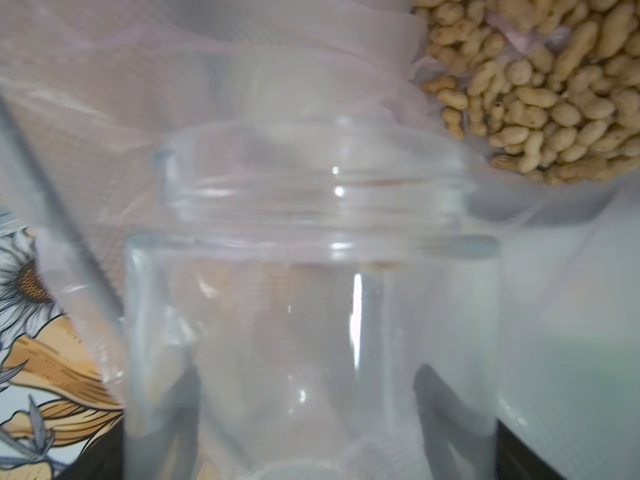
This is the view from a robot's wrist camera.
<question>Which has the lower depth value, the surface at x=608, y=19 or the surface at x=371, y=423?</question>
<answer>the surface at x=371, y=423</answer>
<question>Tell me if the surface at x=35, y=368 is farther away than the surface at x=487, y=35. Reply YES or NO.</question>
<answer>YES</answer>
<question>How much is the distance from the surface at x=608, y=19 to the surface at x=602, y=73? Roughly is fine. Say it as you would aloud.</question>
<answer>one inch</answer>
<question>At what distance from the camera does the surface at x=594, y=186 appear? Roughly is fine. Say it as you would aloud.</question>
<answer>eight inches</answer>
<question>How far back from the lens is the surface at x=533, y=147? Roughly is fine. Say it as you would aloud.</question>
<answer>eight inches</answer>
